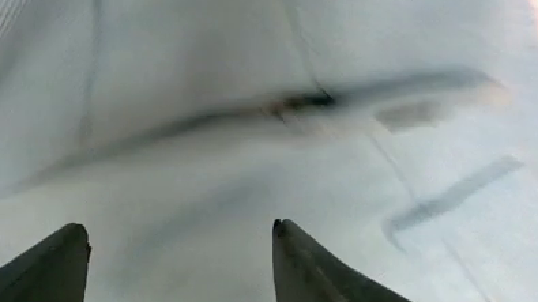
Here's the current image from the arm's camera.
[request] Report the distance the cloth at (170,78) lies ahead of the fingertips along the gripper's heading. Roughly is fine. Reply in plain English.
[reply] In the pointing direction, the distance still to close between the jaws and the cloth at (170,78) is 5 cm.
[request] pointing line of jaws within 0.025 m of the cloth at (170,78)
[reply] Yes
